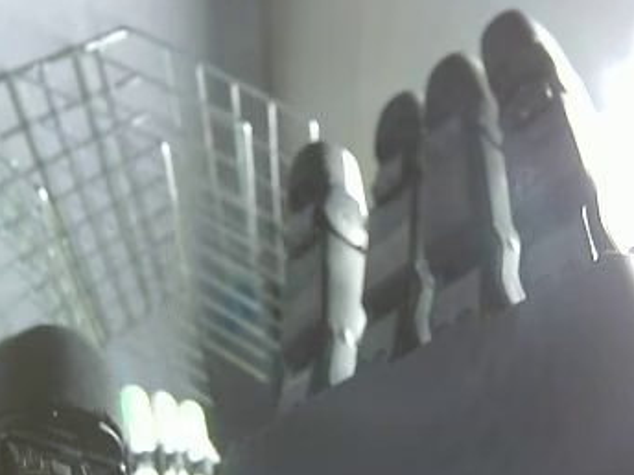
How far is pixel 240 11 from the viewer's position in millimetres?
504

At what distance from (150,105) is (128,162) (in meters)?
0.049

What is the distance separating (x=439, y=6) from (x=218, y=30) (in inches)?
6.84

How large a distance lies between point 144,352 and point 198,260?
115mm

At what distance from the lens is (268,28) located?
0.537 meters

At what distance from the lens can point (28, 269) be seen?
1.569 ft

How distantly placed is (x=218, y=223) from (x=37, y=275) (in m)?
0.182

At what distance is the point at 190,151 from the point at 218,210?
0.088 meters

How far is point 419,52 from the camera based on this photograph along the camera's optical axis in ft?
1.568

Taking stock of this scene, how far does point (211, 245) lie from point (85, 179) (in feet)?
0.616

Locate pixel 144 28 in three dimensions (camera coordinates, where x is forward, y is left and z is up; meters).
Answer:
(0.443, 0.118, 0.145)

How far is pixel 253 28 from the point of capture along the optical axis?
52.3 centimetres

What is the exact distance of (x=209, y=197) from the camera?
59.2cm

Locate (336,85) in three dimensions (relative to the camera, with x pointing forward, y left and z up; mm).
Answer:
(539, -18, 134)

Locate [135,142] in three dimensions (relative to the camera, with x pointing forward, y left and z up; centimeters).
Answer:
(48.8, 13.8, 7.3)

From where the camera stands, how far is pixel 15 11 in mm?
372

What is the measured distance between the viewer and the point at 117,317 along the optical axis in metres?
0.588

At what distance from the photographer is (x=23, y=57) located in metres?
0.389
